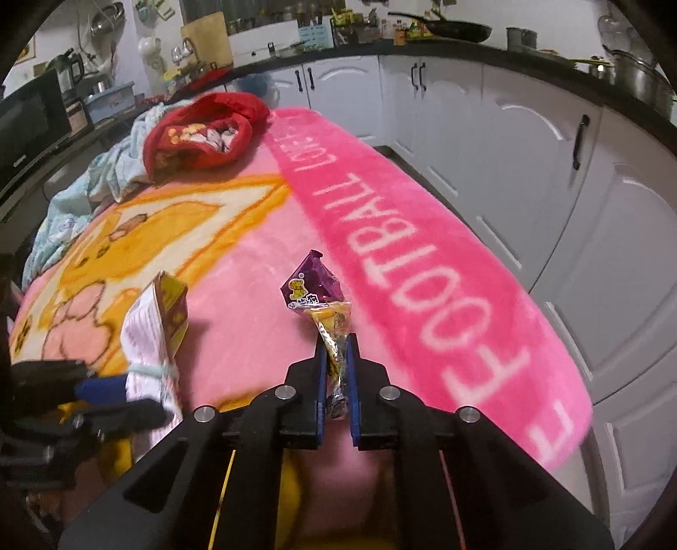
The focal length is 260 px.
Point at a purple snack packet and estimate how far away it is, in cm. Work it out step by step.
Position in the image: (313, 285)
Endpoints: (282, 293), (332, 273)
Size in the image = sqrt((332 - 282)^2 + (293 - 273)^2) = 54 px
Physical size: about 2.7 cm
Distance = focal length * physical size / size in the image = 260 * 2.7 / 54 = 13.0 cm
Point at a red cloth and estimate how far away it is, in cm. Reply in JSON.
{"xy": [186, 138], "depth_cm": 26.9}
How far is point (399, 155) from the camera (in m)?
1.316
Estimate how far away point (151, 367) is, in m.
0.106
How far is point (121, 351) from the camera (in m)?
0.147
